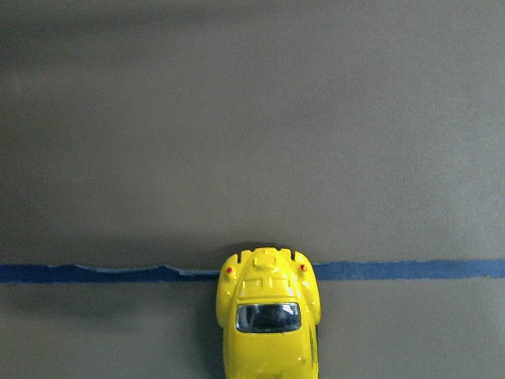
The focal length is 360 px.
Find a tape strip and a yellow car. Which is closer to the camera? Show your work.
Tape strip: pixel (491, 268), depth ≈ 17.7 cm
Yellow car: pixel (267, 302), depth ≈ 14.9 cm
Comparison: 14.9 < 17.7
Closer to the camera: yellow car
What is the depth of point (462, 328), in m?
0.182
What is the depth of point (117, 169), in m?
0.174
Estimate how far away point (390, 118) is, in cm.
16.6
